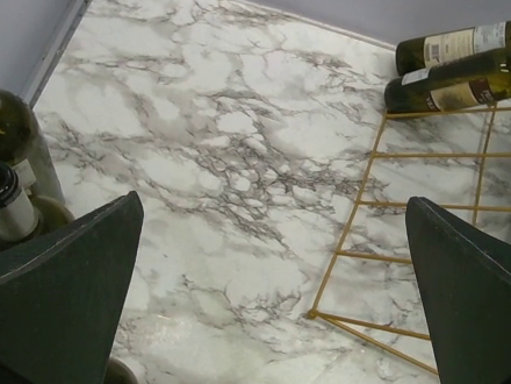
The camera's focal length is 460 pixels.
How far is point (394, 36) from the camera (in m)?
0.850
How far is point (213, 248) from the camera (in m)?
0.574
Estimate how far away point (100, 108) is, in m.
0.624
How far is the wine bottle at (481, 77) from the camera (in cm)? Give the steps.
Physical size ≈ 7.1 cm
Endpoints: (476, 55), (488, 102)
Size in pixels = √((488 − 476)² + (102 − 55)²) = 49 px
Depth = focal length × physical size ÷ size in pixels = 460 × 7.1 ÷ 49 = 66.7 cm
